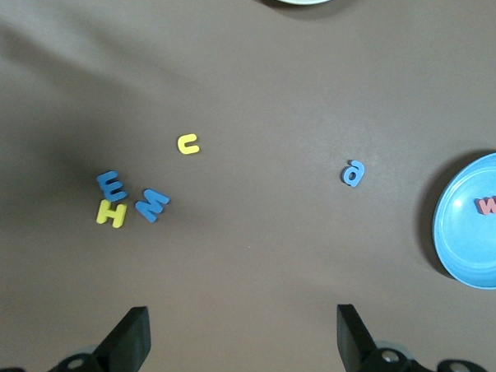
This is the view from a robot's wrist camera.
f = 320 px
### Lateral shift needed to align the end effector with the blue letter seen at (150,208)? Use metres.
Approximately 0.133m to the left.

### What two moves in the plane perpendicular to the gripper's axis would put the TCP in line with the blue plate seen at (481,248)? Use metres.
Shift 0.330m to the right and 0.054m down.

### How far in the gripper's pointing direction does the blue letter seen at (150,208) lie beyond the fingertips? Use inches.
I'd say 9.8in.

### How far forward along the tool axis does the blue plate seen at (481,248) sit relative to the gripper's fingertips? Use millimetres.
It's 290mm.

